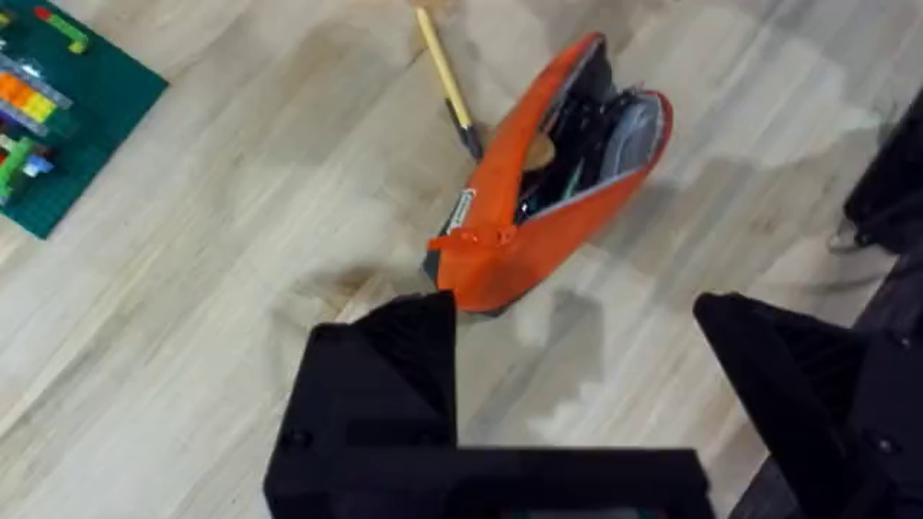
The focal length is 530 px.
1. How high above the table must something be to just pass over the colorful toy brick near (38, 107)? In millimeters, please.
69 mm
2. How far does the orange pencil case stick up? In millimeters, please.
99 mm
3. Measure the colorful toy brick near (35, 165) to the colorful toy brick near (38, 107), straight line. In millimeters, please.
59 mm
